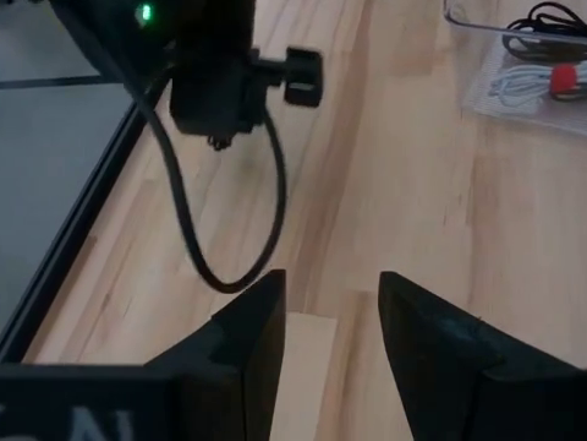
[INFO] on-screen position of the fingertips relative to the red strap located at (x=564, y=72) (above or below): Below.
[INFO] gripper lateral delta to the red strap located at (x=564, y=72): Right 21 centimetres.
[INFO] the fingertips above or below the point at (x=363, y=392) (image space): Above.
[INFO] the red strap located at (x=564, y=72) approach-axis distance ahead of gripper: 26 centimetres.
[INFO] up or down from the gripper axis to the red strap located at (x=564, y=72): Up.
